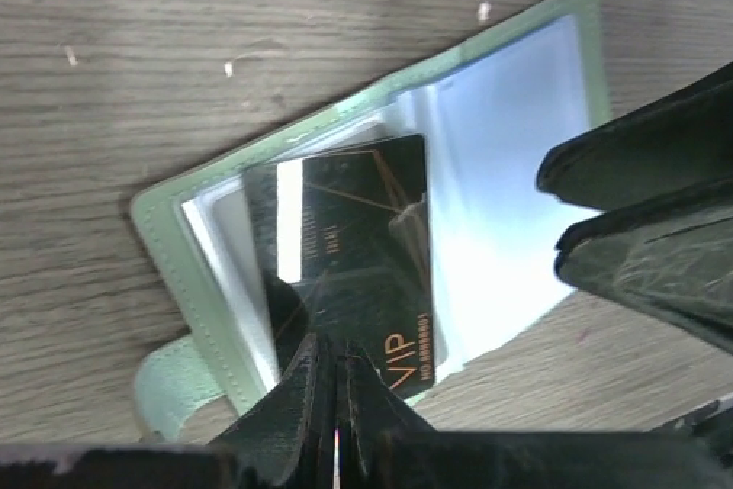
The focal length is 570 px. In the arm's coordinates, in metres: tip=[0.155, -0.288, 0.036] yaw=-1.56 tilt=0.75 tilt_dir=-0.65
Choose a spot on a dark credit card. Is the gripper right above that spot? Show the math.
Dark credit card: pixel (340, 221)
Going straight down, the gripper lands at: (307, 333)
Gap right in the picture ~ 0.010 m
Gap up in the picture ~ 0.032 m
Picture right, in the arm's axes = (cos(yaw), sin(yaw)) = (cos(-1.56), sin(-1.56)) = (0.011, -1.000)
Picture up, in the arm's axes = (-sin(yaw), cos(yaw)) = (1.000, 0.011)
Move = gap right * picture right + gap up * picture up = 0.010 * (0.011, -1.000) + 0.032 * (1.000, 0.011) = (0.032, -0.010) m
New position = tip + move = (0.155, -0.288) + (0.032, -0.010) = (0.187, -0.298) m
Distance to move = sqrt(0.032**2 + (-0.010)**2) = 0.034 m
Lined up (within 0.02 m)? 0.034 >= 0.02, so no
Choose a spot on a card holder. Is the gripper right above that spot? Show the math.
Card holder: pixel (521, 87)
Going straight down, the gripper lands at: (307, 333)
Gap right in the picture ~ 0.076 m
Gap up in the picture ~ 0.067 m
Picture right, in the arm's axes = (cos(yaw), sin(yaw)) = (cos(-1.56), sin(-1.56)) = (0.011, -1.000)
Picture up, in the arm's axes = (-sin(yaw), cos(yaw)) = (1.000, 0.011)
Move = gap right * picture right + gap up * picture up = 0.076 * (0.011, -1.000) + 0.067 * (1.000, 0.011) = (0.068, -0.075) m
New position = tip + move = (0.155, -0.288) + (0.068, -0.075) = (0.223, -0.363) m
Distance to move = sqrt(0.068**2 + (-0.075)**2) = 0.101 m
Lined up (within 0.02 m)? 0.101 >= 0.02, so no
